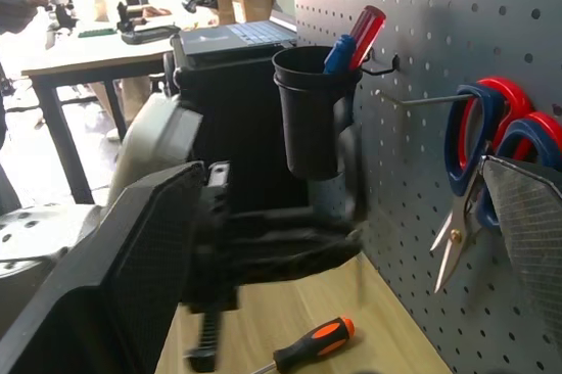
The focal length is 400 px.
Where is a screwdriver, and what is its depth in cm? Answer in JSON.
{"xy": [291, 356], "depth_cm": 38.0}
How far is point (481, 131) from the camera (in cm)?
23.0
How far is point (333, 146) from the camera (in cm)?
37.5
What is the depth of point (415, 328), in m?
0.412
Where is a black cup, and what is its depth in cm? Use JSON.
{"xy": [313, 109], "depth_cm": 34.9}
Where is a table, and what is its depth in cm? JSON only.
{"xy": [393, 349], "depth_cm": 39.2}
